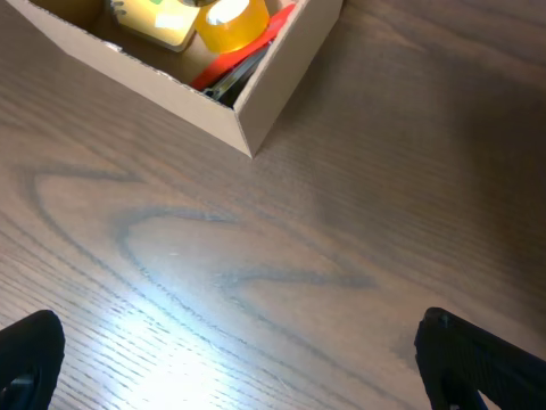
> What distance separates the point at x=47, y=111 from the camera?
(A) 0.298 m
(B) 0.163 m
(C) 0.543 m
A
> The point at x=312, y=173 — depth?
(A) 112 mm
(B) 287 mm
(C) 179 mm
B
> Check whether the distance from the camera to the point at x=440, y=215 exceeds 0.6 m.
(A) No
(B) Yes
A
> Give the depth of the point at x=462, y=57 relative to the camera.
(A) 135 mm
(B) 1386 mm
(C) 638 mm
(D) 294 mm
D
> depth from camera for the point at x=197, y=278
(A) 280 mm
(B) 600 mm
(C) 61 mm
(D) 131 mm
A
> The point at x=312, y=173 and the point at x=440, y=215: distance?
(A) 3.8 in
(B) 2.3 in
A
